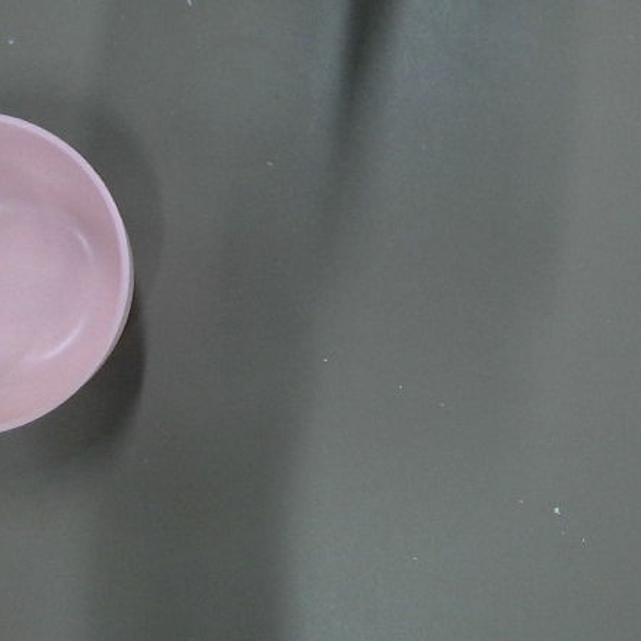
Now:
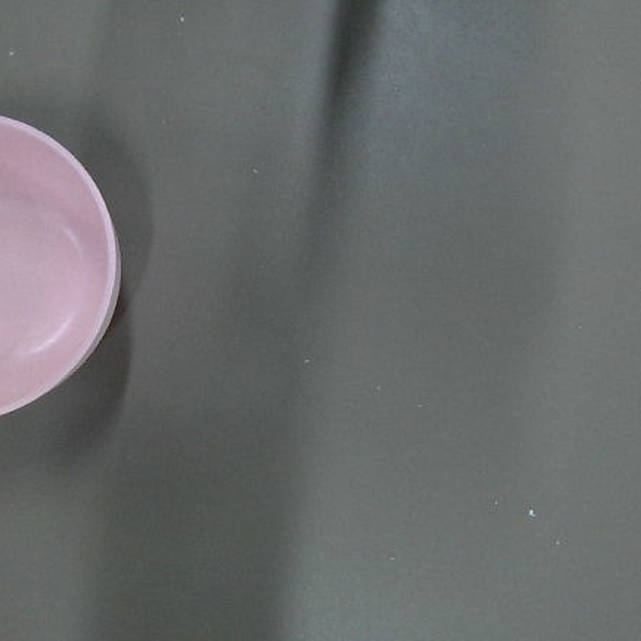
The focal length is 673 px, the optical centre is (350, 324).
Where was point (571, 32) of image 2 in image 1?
[600, 9]
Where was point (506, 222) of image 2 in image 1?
[532, 212]
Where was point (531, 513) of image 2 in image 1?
[556, 510]
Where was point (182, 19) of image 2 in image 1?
[189, 3]
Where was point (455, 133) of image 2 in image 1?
[478, 119]
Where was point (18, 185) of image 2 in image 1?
[23, 184]
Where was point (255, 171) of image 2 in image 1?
[269, 163]
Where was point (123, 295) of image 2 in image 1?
[136, 295]
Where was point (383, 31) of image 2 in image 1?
[401, 11]
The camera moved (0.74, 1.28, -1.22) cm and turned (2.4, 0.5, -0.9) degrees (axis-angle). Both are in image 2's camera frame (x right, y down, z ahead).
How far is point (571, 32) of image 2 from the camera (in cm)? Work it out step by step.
In image 1: (600, 9)
Lens distortion: small
With the camera's turn undone = (600, 9) rotated by (-2.4, -0.5, 0.9) degrees = (593, 47)
Disparity in x = 593 - 571 = 22 px
Pixels from centre = 593 - 350 = 243 px
Depth = (focal length × move right - pixels from centre × move ahead) / disparity = (673 × 0.74 - 243 × (-1.22)) / 22 = (498.02 - (-296.46)) / 22 = 794.48 / 22 = 36.1 cm
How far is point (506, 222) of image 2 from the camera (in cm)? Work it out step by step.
In image 1: (532, 212)
Lens distortion: small
With the camera's turn undone = (532, 212) rotated by (-2.4, -0.5, 0.9) degrees = (526, 244)
Disparity in y = 244 - 222 = 22 px
Pixels from centre = 244 - 324 = -80 px
Depth = (focal length × move down - pixels from centre × move ahead) / disparity = (673 × 1.28 - (-80) × (-1.22)) / 22 = (861.44 - 97.6) / 22 = 763.84 / 22 = 34.7 cm
